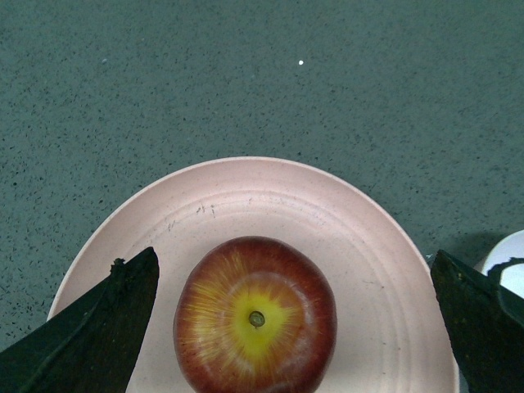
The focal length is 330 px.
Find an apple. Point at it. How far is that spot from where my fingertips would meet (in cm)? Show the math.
Where the fingertips would meet: at (294, 260), depth ≈ 10.2 cm
Apple: at (255, 323), depth ≈ 13.4 cm
Ahead = object depth - fingertip depth = 13.4 - 10.2 = 3.2 cm
Right of the fingertips ≈ -1.3 cm
Down from the fingertips ≈ 3.2 cm
Straight-line distance = √(ahead² + right² + down²) = √(3.2² + (-1.3)² + 3.2²) = 4.7 cm
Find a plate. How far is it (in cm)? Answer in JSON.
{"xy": [394, 348], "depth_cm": 19.6}
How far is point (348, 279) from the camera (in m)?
0.215
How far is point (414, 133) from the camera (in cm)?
29.3
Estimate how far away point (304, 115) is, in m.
0.292
